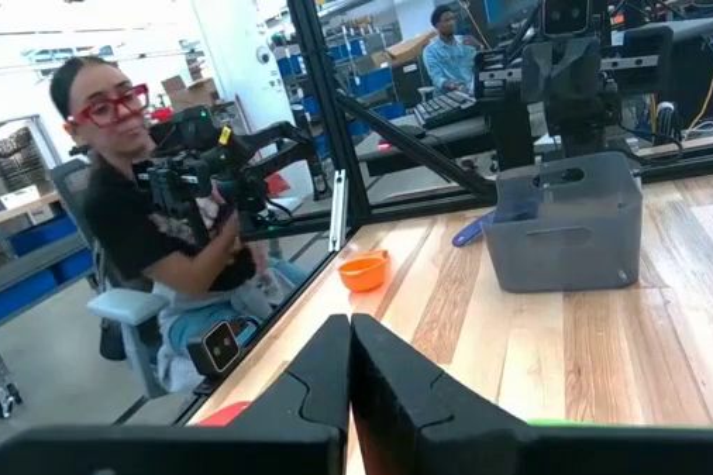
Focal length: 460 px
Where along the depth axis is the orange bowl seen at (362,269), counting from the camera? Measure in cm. 56.8 centimeters or so.
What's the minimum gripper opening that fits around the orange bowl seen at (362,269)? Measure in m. It's about 0.062 meters across.
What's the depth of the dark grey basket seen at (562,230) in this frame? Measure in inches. Roughly 16.5 inches.
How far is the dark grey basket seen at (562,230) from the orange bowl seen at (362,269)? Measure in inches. roughly 9.0 inches
